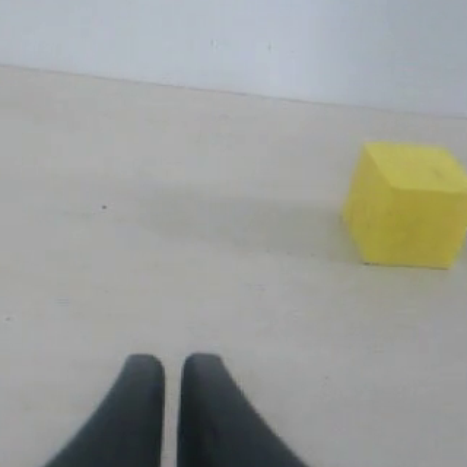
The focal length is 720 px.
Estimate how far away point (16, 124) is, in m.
0.580
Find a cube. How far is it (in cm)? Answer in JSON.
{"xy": [413, 199], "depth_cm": 45.0}
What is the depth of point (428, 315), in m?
0.439
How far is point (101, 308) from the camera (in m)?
0.404
